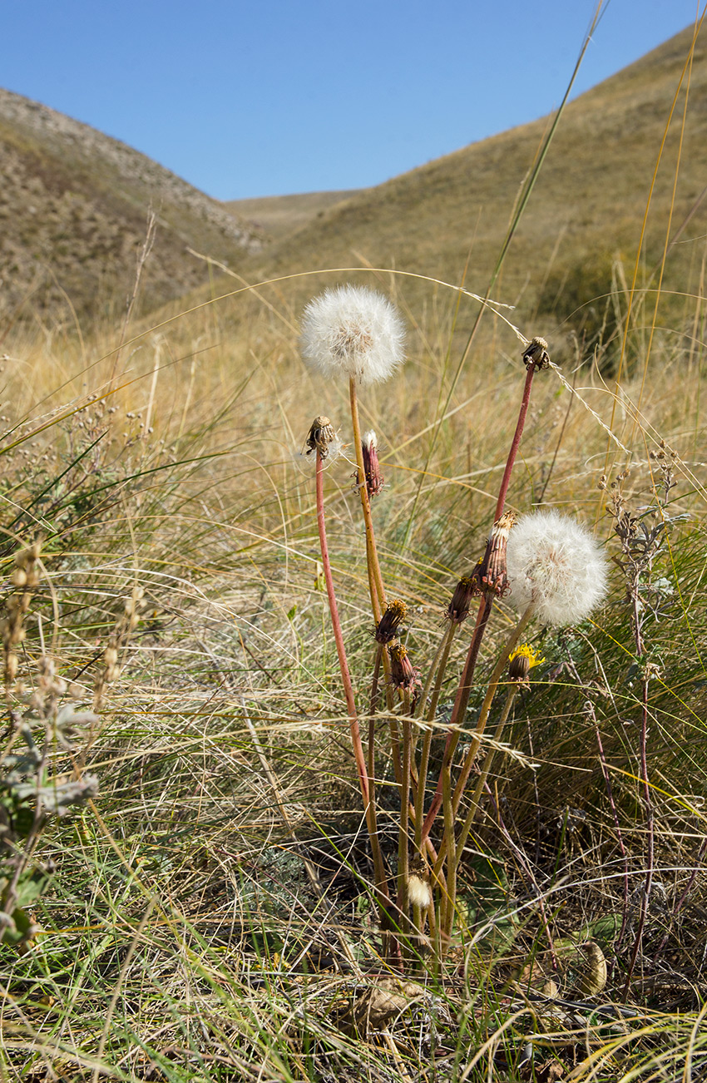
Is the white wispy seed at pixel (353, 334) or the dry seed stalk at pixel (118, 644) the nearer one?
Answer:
dry seed stalk
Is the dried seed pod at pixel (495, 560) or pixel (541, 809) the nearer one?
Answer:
dried seed pod at pixel (495, 560)
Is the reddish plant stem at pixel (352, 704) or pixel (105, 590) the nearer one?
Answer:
reddish plant stem at pixel (352, 704)
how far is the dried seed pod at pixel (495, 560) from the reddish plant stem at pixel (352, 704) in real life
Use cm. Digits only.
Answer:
8.4
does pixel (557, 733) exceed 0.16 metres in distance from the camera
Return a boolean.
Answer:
true
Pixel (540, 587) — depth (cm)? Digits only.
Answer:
29.2
